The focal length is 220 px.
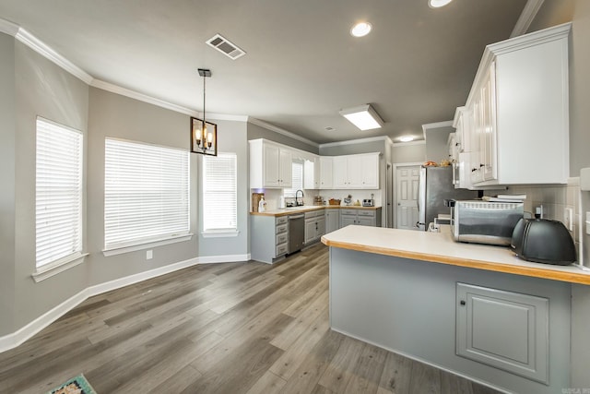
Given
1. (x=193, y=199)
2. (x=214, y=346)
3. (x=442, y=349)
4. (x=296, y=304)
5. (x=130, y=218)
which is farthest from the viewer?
(x=193, y=199)

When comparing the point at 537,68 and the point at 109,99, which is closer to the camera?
the point at 537,68

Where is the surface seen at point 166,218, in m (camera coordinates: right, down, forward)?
(-2.12, 0.35, 3.70)

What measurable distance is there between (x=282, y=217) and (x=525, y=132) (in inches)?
140

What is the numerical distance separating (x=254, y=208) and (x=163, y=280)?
6.38 feet

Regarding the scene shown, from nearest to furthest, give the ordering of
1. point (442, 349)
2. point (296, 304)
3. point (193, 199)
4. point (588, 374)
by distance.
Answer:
1. point (588, 374)
2. point (442, 349)
3. point (296, 304)
4. point (193, 199)

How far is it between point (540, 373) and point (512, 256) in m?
0.72

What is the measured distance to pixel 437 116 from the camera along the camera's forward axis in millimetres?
4324

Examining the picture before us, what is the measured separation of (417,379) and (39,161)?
389cm

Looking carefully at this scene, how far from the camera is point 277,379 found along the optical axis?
163 centimetres

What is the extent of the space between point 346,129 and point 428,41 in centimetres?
314

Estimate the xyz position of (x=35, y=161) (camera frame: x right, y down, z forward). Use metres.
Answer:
(-2.55, -0.35, 2.20)

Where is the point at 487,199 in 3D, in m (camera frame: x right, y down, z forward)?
(1.82, 0.03, 2.12)

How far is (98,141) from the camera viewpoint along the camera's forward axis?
2.96 meters

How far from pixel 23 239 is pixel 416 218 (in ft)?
23.3

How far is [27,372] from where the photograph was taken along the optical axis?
1.72 meters

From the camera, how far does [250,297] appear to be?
114 inches

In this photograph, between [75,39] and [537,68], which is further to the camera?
[75,39]

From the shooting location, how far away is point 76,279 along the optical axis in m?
2.71

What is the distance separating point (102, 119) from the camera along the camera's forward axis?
9.83 feet

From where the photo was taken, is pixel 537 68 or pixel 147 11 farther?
pixel 147 11

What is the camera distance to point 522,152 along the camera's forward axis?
53.7 inches

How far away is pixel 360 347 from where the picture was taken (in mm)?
1970
